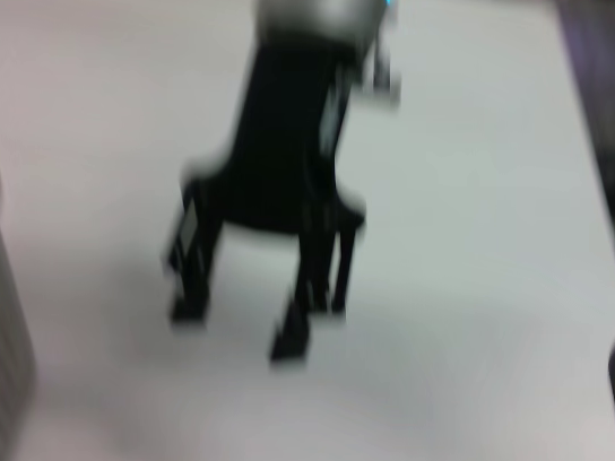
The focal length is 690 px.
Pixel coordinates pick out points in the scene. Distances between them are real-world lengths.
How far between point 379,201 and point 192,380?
7.62 inches

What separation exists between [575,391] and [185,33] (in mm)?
431

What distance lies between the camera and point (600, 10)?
2.21 metres

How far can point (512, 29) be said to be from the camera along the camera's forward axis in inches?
26.69

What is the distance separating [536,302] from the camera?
17.69 inches

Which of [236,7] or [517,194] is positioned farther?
[236,7]

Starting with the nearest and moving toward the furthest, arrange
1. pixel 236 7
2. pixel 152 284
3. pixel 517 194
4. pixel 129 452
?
pixel 129 452, pixel 152 284, pixel 517 194, pixel 236 7

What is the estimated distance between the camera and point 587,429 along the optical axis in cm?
39.0

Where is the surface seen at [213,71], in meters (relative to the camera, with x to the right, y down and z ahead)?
(-0.079, -0.133, 0.580)

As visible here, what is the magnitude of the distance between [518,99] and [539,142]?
56 mm

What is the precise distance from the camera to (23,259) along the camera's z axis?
42.5 centimetres

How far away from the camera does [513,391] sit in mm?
401

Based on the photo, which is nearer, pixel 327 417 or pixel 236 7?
pixel 327 417

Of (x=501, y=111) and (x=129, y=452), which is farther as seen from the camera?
(x=501, y=111)

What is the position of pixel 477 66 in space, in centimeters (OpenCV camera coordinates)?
(15.4, -14.9, 62.9)

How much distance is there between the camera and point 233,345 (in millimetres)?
400

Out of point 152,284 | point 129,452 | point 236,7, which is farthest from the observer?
point 236,7

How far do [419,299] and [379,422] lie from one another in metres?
0.09

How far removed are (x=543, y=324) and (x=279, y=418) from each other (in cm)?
18.2

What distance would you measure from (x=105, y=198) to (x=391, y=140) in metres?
0.22

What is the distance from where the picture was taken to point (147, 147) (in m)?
0.51

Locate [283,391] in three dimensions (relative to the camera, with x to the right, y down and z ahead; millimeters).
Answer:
(-14, 90, 383)

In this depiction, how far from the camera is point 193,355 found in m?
0.39
